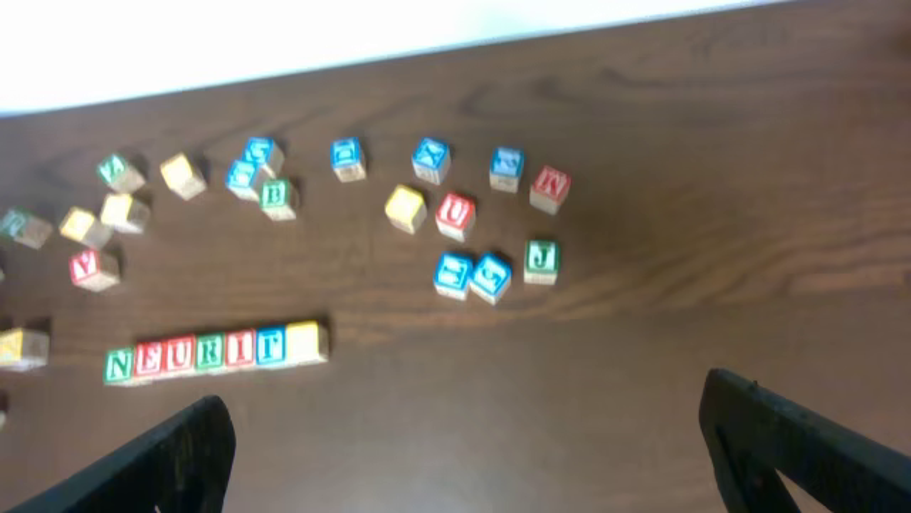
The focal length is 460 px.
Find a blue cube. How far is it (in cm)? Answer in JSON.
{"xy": [432, 158], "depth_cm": 48.1}
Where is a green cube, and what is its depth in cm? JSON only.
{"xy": [543, 250], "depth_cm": 43.4}
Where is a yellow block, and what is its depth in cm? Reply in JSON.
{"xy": [77, 223], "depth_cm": 50.1}
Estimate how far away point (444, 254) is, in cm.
44.3
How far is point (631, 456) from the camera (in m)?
0.39
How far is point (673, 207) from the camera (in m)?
0.47
